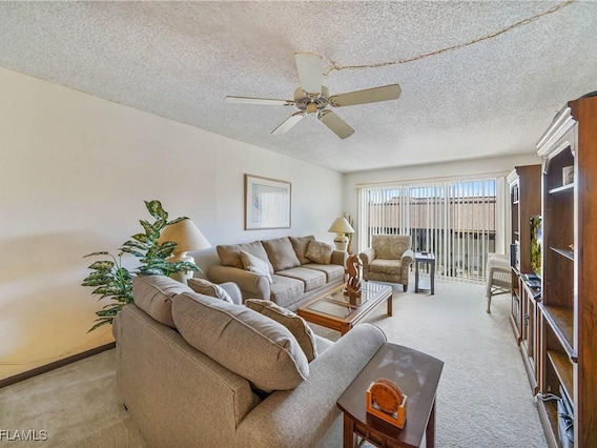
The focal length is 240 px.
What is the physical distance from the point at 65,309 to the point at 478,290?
5.47 meters

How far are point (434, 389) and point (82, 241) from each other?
2959 millimetres

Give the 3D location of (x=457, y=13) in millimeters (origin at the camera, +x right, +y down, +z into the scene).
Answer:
(858, -1128, 1253)

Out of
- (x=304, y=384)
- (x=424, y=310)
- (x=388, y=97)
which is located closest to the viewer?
(x=304, y=384)

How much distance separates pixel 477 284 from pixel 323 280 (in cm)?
315

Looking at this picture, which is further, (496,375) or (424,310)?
(424,310)

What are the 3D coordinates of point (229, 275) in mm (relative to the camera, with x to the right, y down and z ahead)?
(-806, 610, 2964)

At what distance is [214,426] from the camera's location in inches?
34.8

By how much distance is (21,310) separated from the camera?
2.10 meters

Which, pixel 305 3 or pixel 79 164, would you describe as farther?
pixel 79 164

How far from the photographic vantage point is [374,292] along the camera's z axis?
2.84 m

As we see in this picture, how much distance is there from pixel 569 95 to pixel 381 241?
3.12 meters

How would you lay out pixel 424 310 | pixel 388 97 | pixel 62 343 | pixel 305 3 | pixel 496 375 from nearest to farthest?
pixel 305 3
pixel 388 97
pixel 496 375
pixel 62 343
pixel 424 310

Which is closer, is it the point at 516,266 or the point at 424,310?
the point at 516,266

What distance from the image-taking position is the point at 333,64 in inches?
68.8

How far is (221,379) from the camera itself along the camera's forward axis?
888 millimetres

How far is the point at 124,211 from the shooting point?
8.59 feet

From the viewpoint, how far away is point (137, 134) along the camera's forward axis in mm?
2696

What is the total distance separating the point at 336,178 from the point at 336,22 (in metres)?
4.54

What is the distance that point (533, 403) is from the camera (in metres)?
1.62

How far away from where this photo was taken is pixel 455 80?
1.89 meters

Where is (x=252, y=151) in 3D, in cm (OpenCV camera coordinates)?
(-70, -114, 388)

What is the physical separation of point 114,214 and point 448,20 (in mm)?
3125
